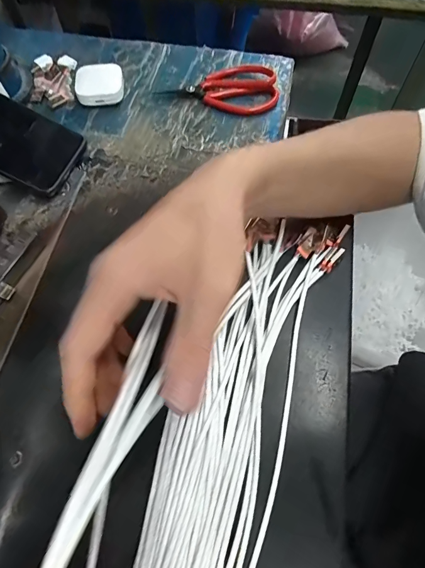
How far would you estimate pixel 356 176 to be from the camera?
0.944ft

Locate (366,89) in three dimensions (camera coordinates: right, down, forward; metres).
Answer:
(0.693, -0.877, 1.675)

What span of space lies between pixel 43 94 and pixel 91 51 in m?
0.088

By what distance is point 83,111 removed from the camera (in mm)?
399

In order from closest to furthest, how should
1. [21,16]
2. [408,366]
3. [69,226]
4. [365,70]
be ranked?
1. [69,226]
2. [408,366]
3. [21,16]
4. [365,70]

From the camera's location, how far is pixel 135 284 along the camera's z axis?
18.1 centimetres

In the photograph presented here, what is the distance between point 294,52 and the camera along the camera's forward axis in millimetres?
1849

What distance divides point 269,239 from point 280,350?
9.4cm

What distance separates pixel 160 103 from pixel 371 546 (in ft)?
1.696

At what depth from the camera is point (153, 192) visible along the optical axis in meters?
0.352

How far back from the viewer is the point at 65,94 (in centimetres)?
40.6

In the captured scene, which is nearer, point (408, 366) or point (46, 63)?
point (46, 63)

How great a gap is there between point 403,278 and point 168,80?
2.675 feet

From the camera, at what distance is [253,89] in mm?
405

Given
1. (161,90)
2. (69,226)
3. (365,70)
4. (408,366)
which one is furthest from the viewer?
(365,70)

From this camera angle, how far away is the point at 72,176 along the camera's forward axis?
0.361 metres

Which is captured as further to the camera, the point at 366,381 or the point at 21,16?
the point at 21,16

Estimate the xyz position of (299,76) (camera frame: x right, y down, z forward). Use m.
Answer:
(0.409, -0.974, 1.748)

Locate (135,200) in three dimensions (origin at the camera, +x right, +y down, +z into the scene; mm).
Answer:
(-72, -78, 348)

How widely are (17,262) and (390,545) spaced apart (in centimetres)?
45.8

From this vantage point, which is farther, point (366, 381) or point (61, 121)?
point (366, 381)

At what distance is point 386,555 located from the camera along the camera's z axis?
38.0 centimetres

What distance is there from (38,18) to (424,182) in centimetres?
139.5
